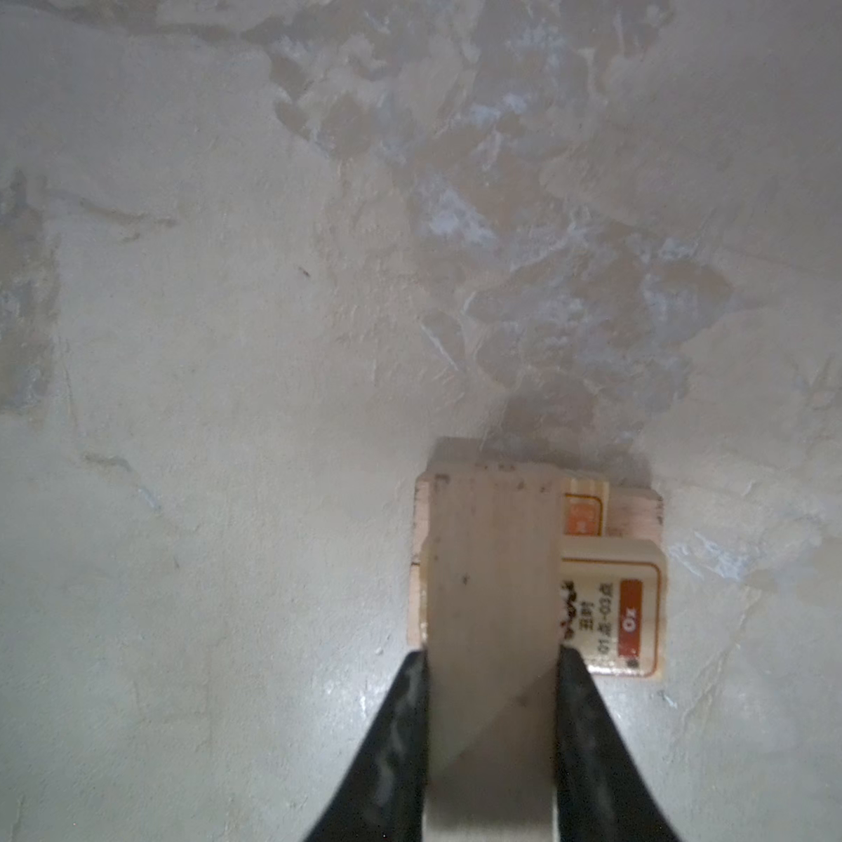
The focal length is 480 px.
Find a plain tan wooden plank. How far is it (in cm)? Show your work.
Pixel: (496, 506)
Endpoints: (427, 651), (557, 654)
Span in pixels = √((557 - 427)² + (654 - 651)²) = 130 px
True span ≈ 2.4 cm
Distance from the camera = focal length × true span / span in pixels = 480 × 2.4 / 130 = 8.9 cm
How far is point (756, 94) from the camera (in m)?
0.145
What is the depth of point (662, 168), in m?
0.148
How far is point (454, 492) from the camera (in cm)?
9.0
